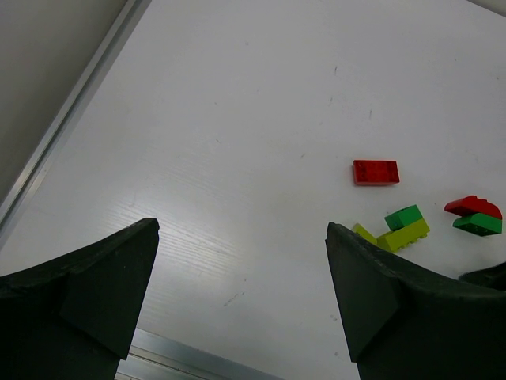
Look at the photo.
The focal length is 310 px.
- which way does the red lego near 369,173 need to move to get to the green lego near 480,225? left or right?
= right
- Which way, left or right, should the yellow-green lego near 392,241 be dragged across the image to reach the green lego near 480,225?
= right
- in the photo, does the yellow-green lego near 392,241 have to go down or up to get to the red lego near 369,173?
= up
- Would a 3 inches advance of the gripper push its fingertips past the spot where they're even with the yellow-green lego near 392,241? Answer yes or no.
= No
